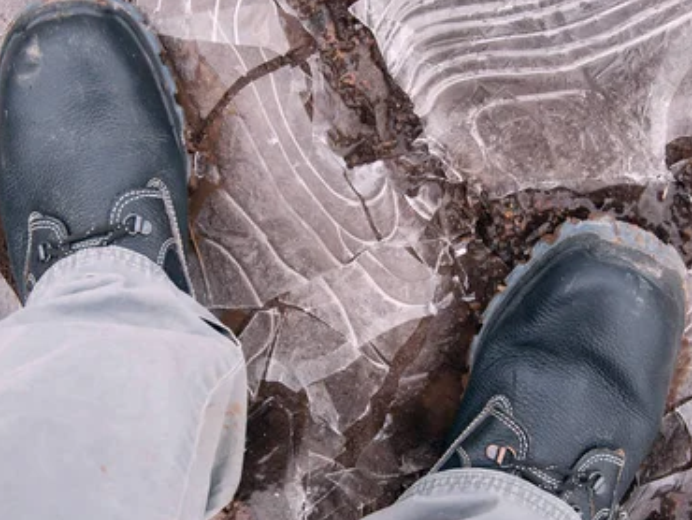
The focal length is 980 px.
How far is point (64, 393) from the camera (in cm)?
43.7
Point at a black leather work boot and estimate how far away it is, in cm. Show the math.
Position in the image: (576, 367)
Opposite edges: (535, 483), (625, 225)
Apparent span = √((625 - 535)² + (483 - 225)²) = 273 px
Physical span ≈ 15.5 cm
Depth = focal length · physical span / apparent span = 980 · 15.5 / 273 = 55.6 cm
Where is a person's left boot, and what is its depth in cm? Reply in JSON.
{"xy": [88, 141], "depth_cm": 55.5}
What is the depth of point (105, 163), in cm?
55.2
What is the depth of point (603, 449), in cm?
54.6
